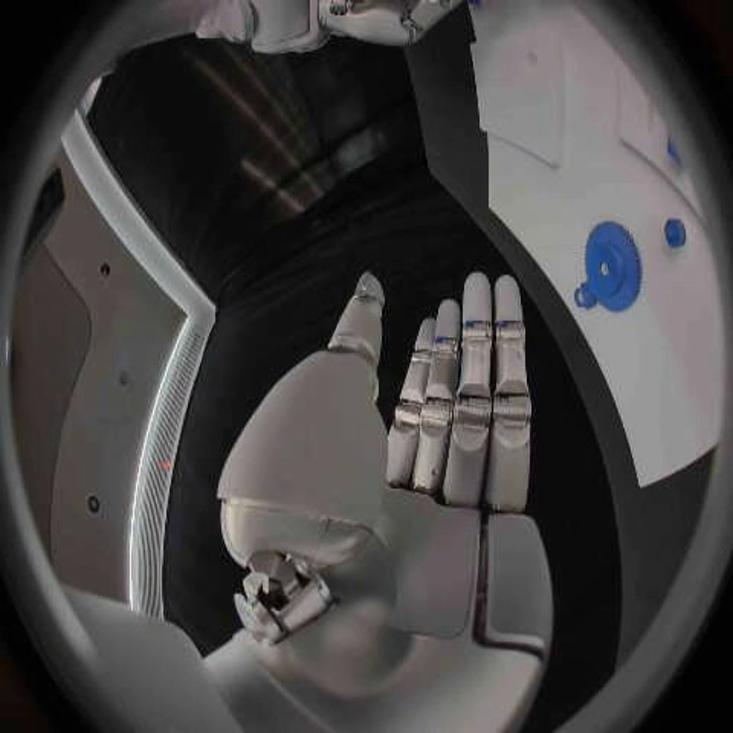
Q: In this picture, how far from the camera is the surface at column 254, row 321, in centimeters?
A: roughly 127.2 centimeters
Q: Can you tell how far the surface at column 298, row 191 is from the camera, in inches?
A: roughly 42.7 inches
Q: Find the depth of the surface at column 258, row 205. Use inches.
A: roughly 42.8 inches
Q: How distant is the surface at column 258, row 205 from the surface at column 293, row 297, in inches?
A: roughly 22.5 inches
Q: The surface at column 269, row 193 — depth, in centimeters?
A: roughly 104.5 centimeters
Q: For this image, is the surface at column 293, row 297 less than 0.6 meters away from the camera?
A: nope
